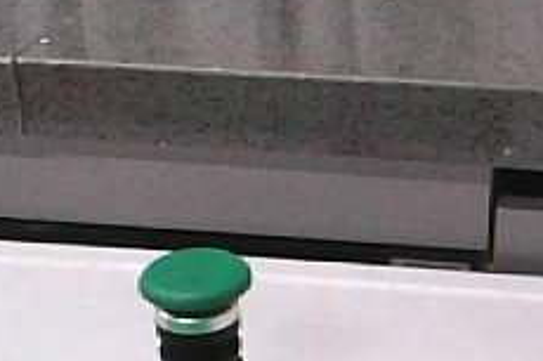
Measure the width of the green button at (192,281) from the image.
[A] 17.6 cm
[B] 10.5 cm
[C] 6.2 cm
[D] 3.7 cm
[D]
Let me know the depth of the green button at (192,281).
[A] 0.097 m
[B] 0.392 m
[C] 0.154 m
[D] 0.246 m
[B]
